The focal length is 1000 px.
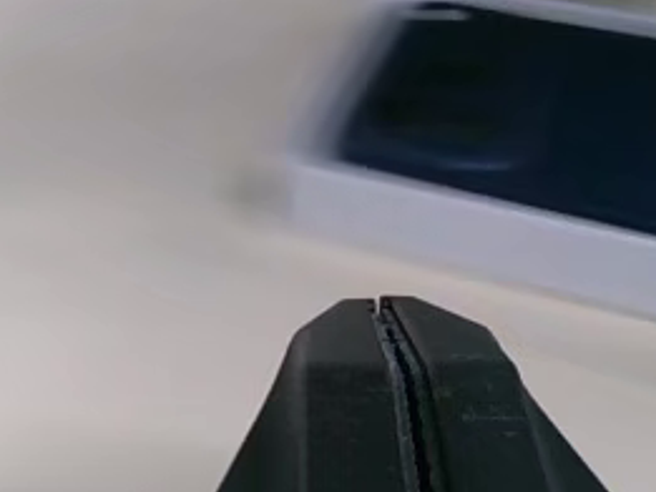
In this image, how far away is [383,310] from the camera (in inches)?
3.56

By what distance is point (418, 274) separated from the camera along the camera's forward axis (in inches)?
8.08

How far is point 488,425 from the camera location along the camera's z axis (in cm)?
7.1

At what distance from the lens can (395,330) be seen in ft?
0.279

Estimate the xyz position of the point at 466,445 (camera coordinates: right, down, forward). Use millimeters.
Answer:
(9, 14, 68)

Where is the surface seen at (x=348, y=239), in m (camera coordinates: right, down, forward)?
(0.004, -0.001, 0.212)

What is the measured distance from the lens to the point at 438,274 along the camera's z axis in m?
0.206

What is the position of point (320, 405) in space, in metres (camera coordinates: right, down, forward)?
(-0.001, 0.012, 0.073)

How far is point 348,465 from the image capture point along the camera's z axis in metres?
0.067

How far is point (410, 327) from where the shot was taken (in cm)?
8.4

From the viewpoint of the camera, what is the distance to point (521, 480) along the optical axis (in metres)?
0.067

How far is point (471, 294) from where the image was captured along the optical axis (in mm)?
202
